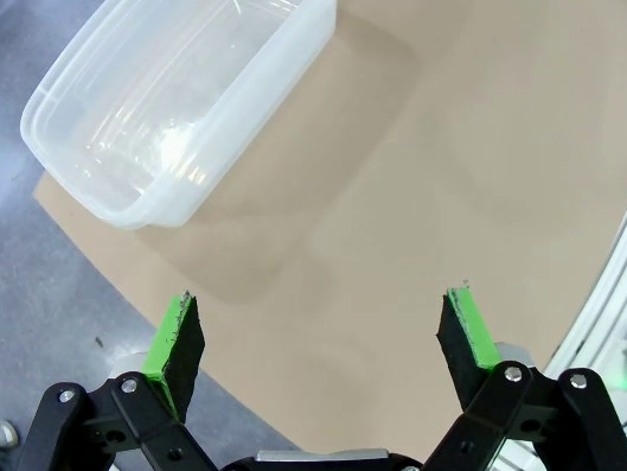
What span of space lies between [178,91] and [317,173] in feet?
0.617

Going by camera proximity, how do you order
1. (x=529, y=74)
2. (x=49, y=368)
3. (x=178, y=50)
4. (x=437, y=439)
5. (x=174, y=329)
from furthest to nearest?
(x=49, y=368)
(x=178, y=50)
(x=529, y=74)
(x=437, y=439)
(x=174, y=329)

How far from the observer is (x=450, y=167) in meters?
0.409

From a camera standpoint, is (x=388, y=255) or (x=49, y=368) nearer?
(x=388, y=255)

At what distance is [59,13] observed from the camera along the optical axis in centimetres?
172.7

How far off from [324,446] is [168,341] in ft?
1.053

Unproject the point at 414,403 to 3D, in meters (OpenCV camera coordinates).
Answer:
(0.094, 0.158, 0.375)

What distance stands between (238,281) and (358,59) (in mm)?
270

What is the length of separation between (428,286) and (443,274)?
0.019 m

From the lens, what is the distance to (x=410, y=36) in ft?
1.448

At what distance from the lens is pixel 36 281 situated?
1460mm

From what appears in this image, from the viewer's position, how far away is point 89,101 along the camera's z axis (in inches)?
16.82

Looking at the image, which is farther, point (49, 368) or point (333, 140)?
point (49, 368)

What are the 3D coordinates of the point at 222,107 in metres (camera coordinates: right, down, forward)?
(-0.074, -0.103, 0.331)

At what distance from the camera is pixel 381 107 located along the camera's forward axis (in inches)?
16.95

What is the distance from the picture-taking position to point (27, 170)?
156.3 cm

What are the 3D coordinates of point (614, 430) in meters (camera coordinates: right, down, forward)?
(0.068, 0.045, 0.073)

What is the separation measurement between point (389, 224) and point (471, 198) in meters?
0.086

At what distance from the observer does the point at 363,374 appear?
0.387m

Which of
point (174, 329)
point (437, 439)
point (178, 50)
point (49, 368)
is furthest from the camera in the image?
point (49, 368)

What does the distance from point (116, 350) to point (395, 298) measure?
1.275 metres

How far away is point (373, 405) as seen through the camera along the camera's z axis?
1.247ft

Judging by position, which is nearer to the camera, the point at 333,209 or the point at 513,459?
the point at 333,209
